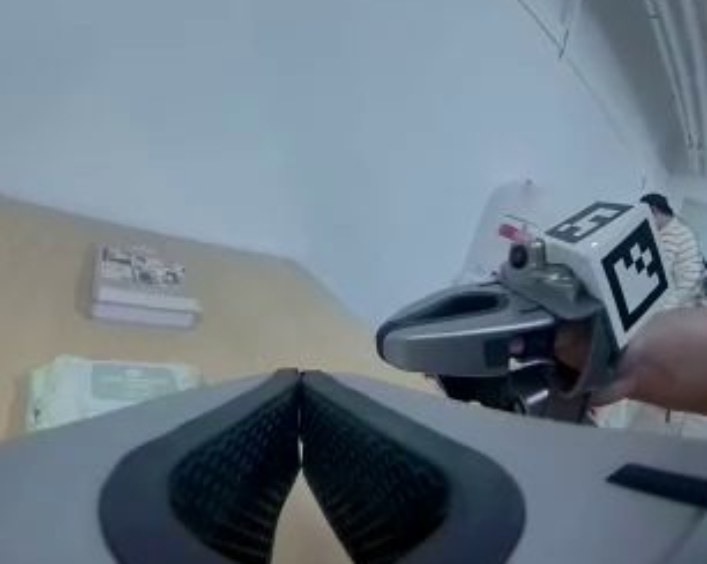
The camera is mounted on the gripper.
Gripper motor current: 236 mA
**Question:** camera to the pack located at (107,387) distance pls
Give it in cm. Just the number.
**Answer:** 28.4

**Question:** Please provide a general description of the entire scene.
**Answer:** A gripper with dark, textured fingertips extends over a light wooden table, on which a box-like item with a printed top and a pale green and white package rest. To the right, a hand holds a second grey gripper device bearing black-and-white square markers. A pale wall stands behind the table, and a person in a striped top is visible in the background.

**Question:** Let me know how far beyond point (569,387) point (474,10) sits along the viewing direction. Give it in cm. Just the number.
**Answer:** 93.0

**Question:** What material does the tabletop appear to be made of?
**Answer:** Light-coloured wood

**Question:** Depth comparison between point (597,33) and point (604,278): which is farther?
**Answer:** point (597,33)

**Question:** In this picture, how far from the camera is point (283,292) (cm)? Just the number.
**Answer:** 86.2

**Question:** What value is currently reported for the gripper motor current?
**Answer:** The gripper motor current is 236 mA.

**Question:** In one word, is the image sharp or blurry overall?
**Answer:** Blurry

